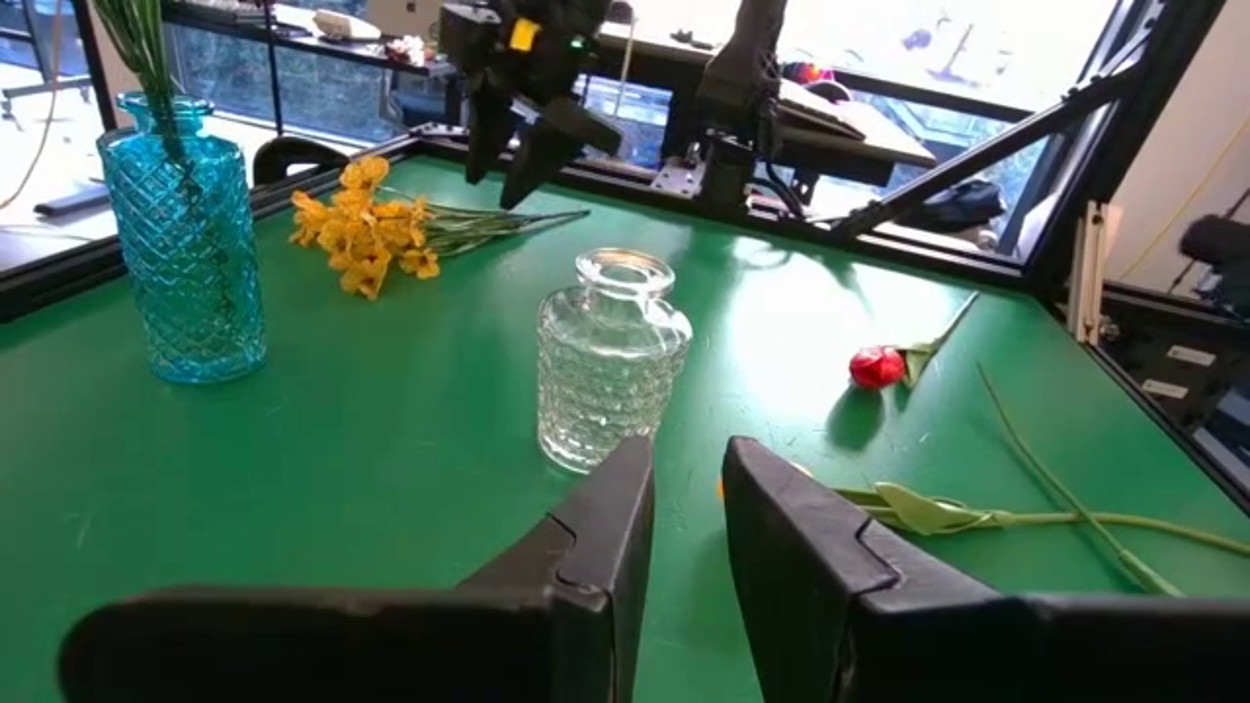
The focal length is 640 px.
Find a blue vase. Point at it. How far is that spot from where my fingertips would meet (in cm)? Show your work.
Where the fingertips would meet: pixel (689, 470), depth ≈ 11.0 cm
Blue vase: pixel (176, 176), depth ≈ 28.2 cm
Forward = object depth - fingertip depth = 28.2 - 11.0 = 17.2 cm
Right of the fingertips ≈ -21.5 cm
Down from the fingertips ≈ -10.1 cm
Straight-line distance = sqrt(forward^2 + right^2 + down^2) = sqrt(17.2^2 + (-21.5)^2 + (-10.1)^2) = 29.3 cm
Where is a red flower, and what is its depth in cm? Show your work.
Pixel: (879, 368)
Edge pixels: (850, 367), (905, 367)
Size in the image = 905 - 850 = 55 px
True size ≈ 3.9 cm
Depth = focal length * true size / size in the image = 640 * 3.9 / 55 = 45.4 cm
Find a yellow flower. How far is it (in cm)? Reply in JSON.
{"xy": [418, 262], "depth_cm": 49.2}
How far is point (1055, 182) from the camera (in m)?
0.699
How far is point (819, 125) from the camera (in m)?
1.100
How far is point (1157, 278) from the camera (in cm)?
338.9
